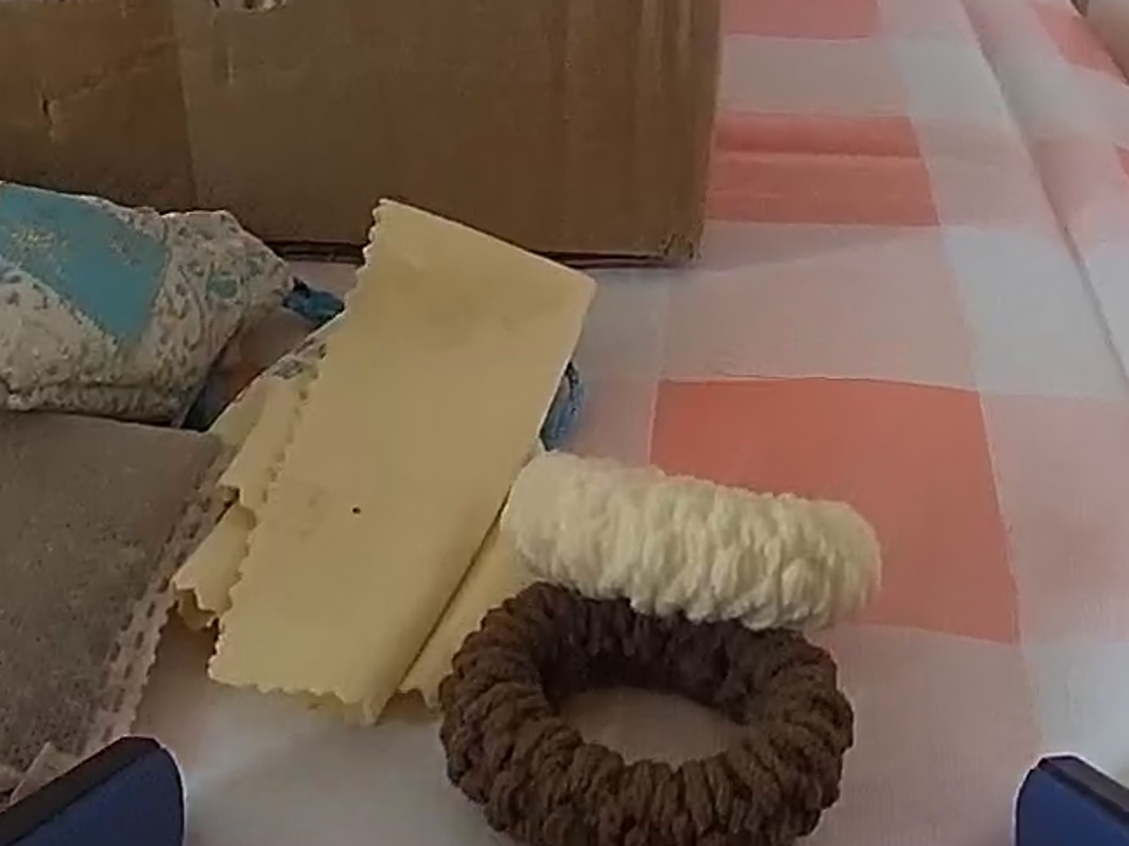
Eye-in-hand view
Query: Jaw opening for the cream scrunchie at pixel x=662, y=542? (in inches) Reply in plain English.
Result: To fit around the cream scrunchie at pixel x=662, y=542, the fingers should spread 0.6 in.
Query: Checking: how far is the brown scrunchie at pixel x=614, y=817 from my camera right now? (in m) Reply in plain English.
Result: The distance between the lens and the brown scrunchie at pixel x=614, y=817 is 0.136 m.
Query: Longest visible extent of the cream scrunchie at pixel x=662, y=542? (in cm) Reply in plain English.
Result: Measured along its longest side, the cream scrunchie at pixel x=662, y=542 is about 4.7 cm.
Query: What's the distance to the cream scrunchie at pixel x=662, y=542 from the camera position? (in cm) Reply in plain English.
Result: From the lens, the cream scrunchie at pixel x=662, y=542 is about 14.9 cm away.
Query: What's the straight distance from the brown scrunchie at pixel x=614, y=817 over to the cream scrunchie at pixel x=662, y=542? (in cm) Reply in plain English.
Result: The distance from the brown scrunchie at pixel x=614, y=817 to the cream scrunchie at pixel x=662, y=542 is 3.2 cm.
